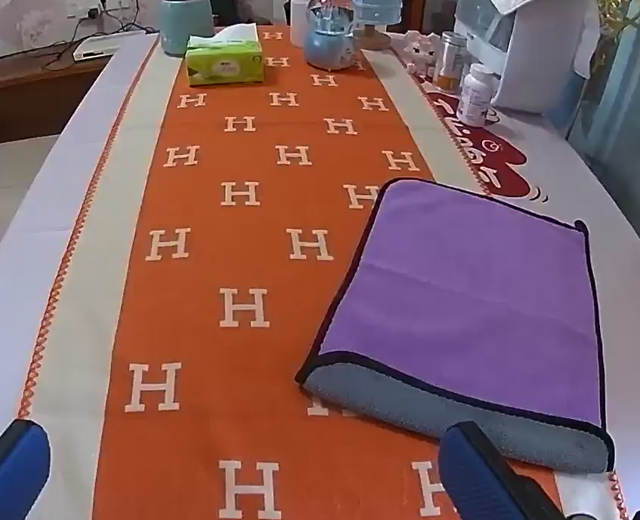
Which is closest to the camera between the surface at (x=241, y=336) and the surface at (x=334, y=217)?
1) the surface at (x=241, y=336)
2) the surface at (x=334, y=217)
1) the surface at (x=241, y=336)
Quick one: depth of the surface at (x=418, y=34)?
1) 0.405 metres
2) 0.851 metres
2) 0.851 metres
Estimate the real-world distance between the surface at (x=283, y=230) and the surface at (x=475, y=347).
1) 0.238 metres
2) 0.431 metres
1) 0.238 metres
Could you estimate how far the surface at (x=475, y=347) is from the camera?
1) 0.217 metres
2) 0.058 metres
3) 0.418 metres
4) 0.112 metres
3) 0.418 metres
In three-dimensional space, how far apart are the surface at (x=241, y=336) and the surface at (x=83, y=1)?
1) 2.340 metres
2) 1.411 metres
1) 2.340 metres
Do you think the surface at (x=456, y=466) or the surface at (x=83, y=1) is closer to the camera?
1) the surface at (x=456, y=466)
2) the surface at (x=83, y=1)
1) the surface at (x=456, y=466)
